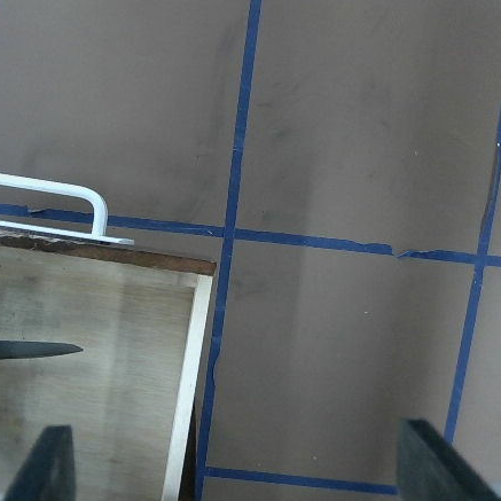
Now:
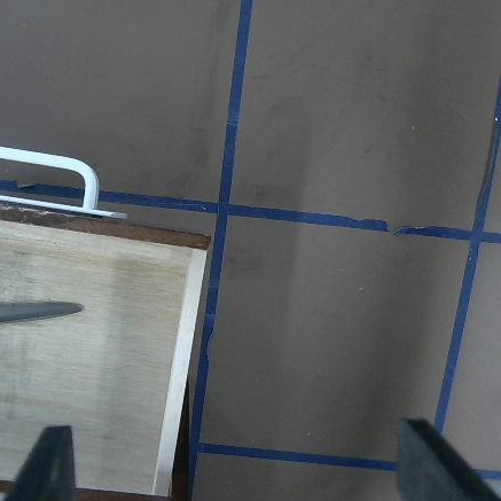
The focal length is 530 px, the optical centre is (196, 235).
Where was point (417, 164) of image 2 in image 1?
[421, 189]
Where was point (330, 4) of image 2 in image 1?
[333, 34]
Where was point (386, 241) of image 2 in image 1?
[391, 265]
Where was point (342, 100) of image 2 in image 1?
[345, 126]
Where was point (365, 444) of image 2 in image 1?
[372, 468]
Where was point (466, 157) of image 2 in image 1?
[468, 182]
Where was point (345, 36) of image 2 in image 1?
[348, 64]
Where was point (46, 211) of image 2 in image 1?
[56, 238]
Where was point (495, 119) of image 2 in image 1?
[497, 145]
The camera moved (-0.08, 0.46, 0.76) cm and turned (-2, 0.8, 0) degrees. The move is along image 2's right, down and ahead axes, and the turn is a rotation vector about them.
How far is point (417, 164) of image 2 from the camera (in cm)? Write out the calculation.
Match in image 1: (421, 189)
Lens distortion: small
Corrected for the turn = (421, 189) rotated by (2, -0.8, 0) degrees = (413, 171)
Disparity in y = 171 - 164 = 7 px, too small to triangulate
Depth by eye: about 48.4 cm
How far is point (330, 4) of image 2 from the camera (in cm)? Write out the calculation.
Match in image 1: (333, 34)
Lens distortion: small
Corrected for the turn = (333, 34) rotated by (2, -0.8, 0) degrees = (327, 13)
Disparity in y = 13 - 4 = 9 px, too small to triangulate
Depth by eye: about 46.3 cm
